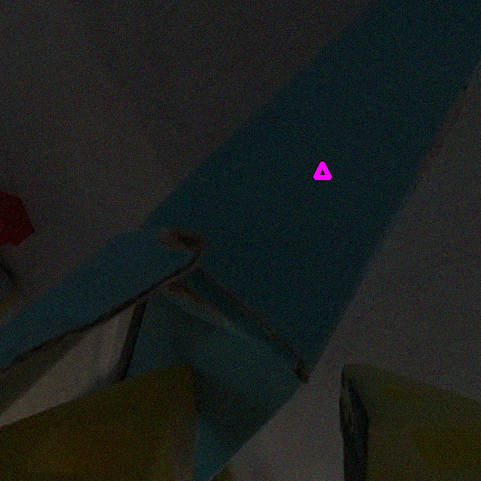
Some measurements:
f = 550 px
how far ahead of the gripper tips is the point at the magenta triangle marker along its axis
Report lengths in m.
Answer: 0.023 metres ahead.
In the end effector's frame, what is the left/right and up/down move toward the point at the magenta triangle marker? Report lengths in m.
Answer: Move 0.010 metres right and 0.031 metres up.
